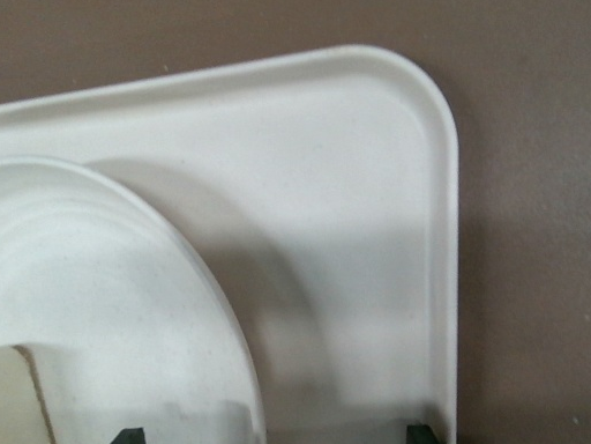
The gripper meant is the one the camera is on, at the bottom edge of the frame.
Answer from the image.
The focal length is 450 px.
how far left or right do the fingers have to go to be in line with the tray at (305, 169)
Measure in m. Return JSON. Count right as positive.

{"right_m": 0.010}

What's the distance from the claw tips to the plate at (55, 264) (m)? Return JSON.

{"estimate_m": 0.119}

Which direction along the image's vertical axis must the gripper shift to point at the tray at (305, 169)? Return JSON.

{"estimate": "up"}

